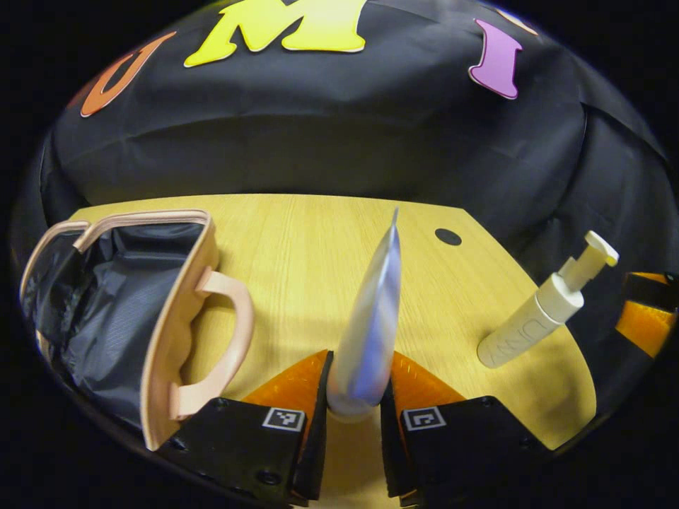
Input: Give the depth of point x=435, y=219 relative to the camera.
Output: The z-distance from the camera to point x=435, y=219 is 401 millimeters.
Input: Along the viewing direction, how far away is point x=240, y=104?
Output: The distance between the lens and point x=240, y=104 is 240 millimeters.
Input: dist point x=533, y=266 to point x=435, y=219?
Output: Point x=533, y=266 and point x=435, y=219 are 396 millimeters apart.
Input: Which is the far one, point x=533, y=266 or point x=455, y=176?
Output: Between point x=533, y=266 and point x=455, y=176, the object deeper in the scene is point x=533, y=266.
Input: How far away from the viewer does point x=346, y=154 sit?
Output: Measured from the camera, point x=346, y=154 is 337 millimeters away.
Input: Report the depth value at point x=247, y=192.
Output: In this image, the depth of point x=247, y=192 is roughly 370 millimeters.
Input: What's the depth to point x=253, y=227?
Output: Point x=253, y=227 sits 307 millimeters from the camera.
